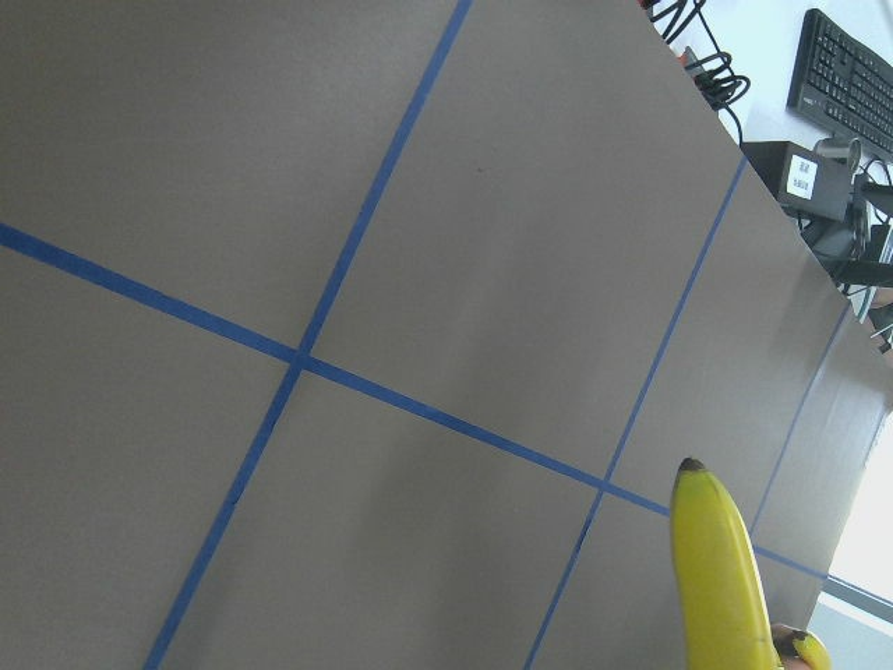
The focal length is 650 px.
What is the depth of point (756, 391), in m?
0.85
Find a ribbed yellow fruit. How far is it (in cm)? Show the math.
Position in the image: (717, 578)
Edges: (676, 571), (753, 560)
Size in the image = √((753 - 676)² + (571 - 560)²) = 78 px
Physical size ≈ 3.5 cm
Depth = focal length · physical size / size in the image = 650 · 3.5 / 78 = 29.2 cm
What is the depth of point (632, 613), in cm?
77.4
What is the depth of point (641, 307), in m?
0.66
